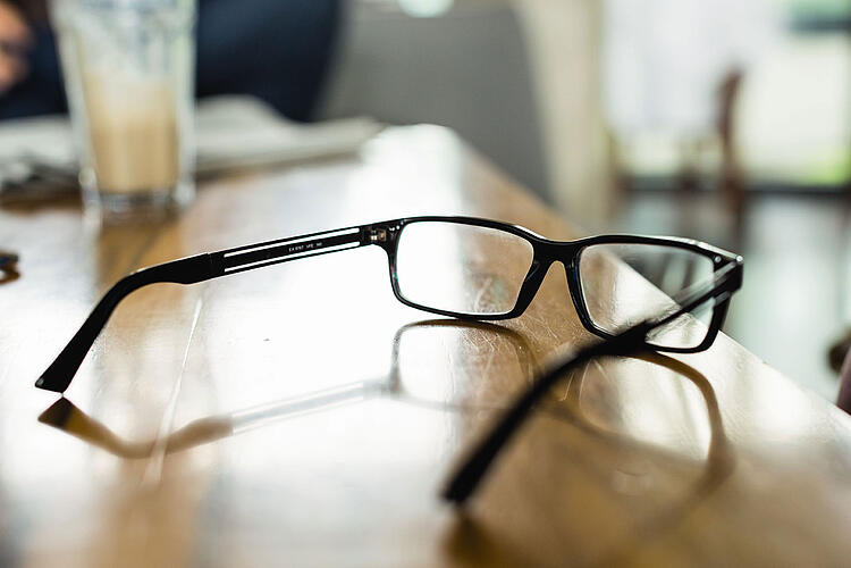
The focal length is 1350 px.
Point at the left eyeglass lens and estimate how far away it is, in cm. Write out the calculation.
Pixel: (462, 267)
Opposite edges: (396, 259), (525, 274)
Size in pixels = √((525 − 396)² + (274 − 259)²) = 130 px
True size ≈ 4.2 cm
Distance from the camera = focal length × true size ÷ size in pixels = 1350 × 4.2 ÷ 130 = 43.6 cm
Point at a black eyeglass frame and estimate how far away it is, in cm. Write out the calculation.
Pixel: (364, 239)
Opposite edges: (103, 295), (733, 256)
Size in pixels = √((733 − 103)² + (295 − 256)²) = 631 px
True size ≈ 18.3 cm
Distance from the camera = focal length × true size ÷ size in pixels = 1350 × 18.3 ÷ 631 = 39.2 cm
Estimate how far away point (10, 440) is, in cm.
32.7
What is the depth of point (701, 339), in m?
0.360
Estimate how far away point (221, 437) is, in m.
0.323
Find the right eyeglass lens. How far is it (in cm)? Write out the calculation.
Pixel: (645, 289)
Opposite edges: (579, 269), (712, 310)
Size in pixels = √((712 − 579)² + (310 − 269)²) = 139 px
True size ≈ 4.2 cm
Distance from the camera = focal length × true size ÷ size in pixels = 1350 × 4.2 ÷ 139 = 40.8 cm
